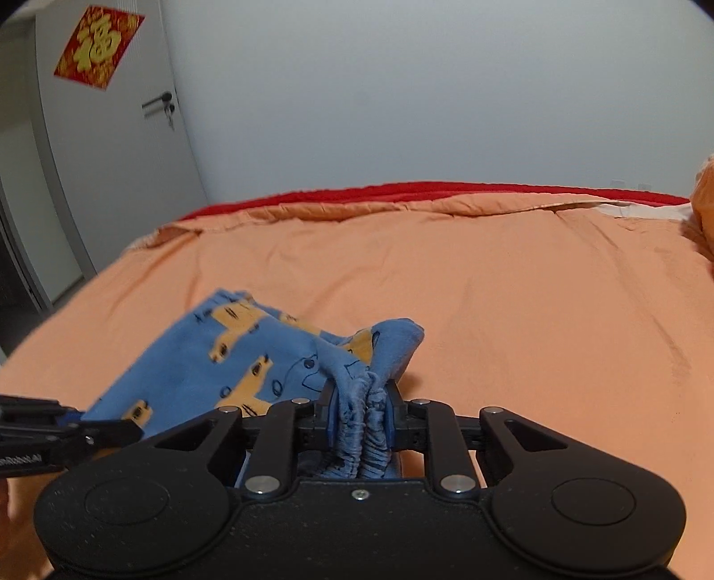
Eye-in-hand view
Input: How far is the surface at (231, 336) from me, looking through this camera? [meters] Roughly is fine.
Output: Close to 0.23 m.
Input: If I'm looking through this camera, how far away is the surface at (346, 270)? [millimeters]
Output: The surface at (346, 270) sits about 348 mm away.
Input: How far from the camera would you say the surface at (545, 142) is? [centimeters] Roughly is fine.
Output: Roughly 111 cm from the viewpoint.
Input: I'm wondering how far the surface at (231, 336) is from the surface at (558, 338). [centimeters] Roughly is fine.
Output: Roughly 24 cm.
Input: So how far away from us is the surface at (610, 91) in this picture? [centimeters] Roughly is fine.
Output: Approximately 89 cm.
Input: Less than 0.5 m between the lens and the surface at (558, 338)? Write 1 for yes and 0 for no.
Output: 1
